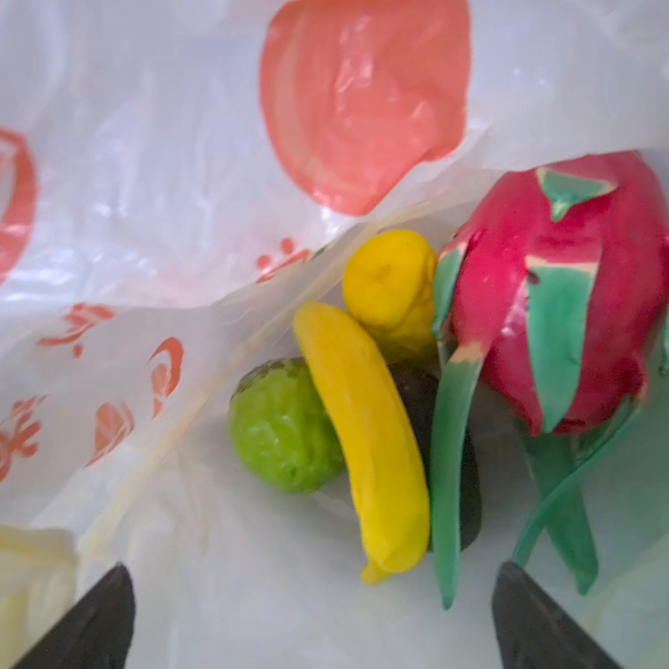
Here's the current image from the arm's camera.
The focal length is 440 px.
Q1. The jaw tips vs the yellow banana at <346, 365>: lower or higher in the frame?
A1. Lower

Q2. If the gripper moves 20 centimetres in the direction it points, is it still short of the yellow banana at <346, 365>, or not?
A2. No

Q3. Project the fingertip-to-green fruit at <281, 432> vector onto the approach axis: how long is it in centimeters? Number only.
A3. 12.3

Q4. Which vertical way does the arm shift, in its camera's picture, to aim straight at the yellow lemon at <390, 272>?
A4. up

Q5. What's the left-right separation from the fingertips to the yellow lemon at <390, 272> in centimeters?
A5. 4.3 right

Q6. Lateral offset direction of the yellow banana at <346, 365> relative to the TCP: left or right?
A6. right

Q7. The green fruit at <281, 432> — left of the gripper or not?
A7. Yes

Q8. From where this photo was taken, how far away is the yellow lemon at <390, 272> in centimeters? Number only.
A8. 23.1

